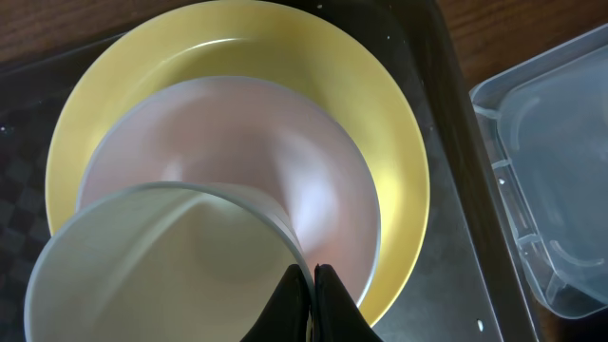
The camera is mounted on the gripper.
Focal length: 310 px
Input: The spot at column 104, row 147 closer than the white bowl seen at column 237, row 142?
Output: yep
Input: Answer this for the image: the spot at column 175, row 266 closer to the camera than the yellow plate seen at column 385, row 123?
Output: yep
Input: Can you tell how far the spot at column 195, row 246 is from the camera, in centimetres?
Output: 14.2 centimetres
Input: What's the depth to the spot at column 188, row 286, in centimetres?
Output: 13.3 centimetres
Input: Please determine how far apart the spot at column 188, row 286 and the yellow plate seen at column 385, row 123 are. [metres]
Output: 0.119 metres
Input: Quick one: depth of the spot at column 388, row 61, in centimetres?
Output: 16.8 centimetres
